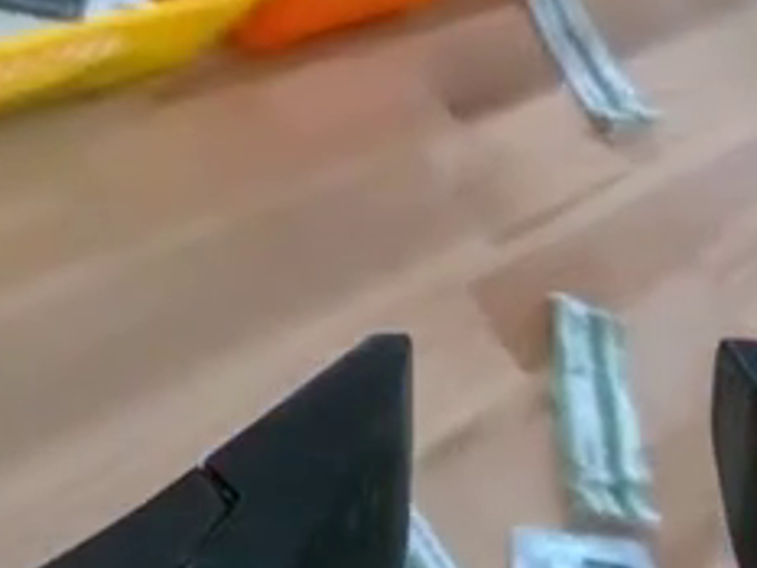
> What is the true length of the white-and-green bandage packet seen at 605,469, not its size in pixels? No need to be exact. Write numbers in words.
Eighty-one millimetres.
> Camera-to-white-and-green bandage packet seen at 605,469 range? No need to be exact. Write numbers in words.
Three hundred fifty-nine millimetres.
